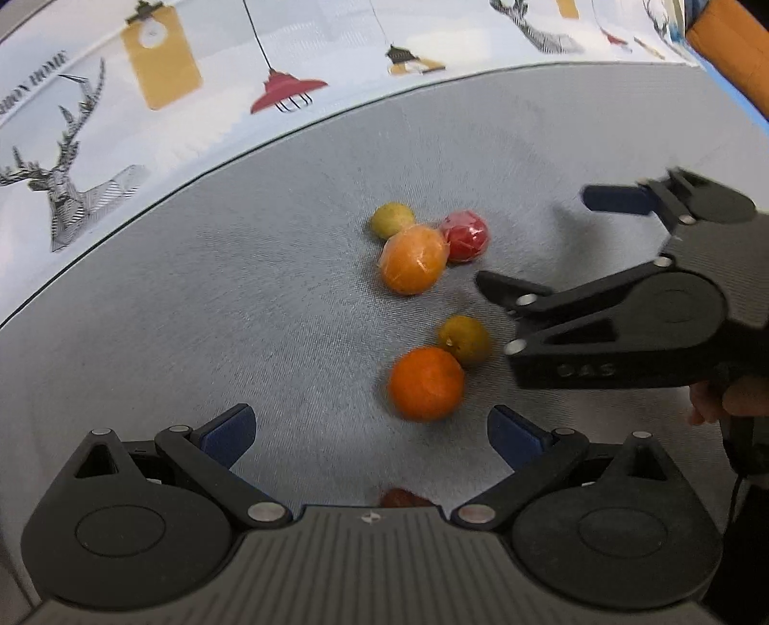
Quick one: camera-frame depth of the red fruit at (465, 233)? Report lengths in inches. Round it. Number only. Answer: 8
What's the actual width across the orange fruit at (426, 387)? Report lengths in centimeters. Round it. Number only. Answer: 4
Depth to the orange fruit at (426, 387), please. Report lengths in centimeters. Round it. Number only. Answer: 16
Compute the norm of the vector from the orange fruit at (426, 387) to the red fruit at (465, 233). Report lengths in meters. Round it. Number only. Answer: 0.09
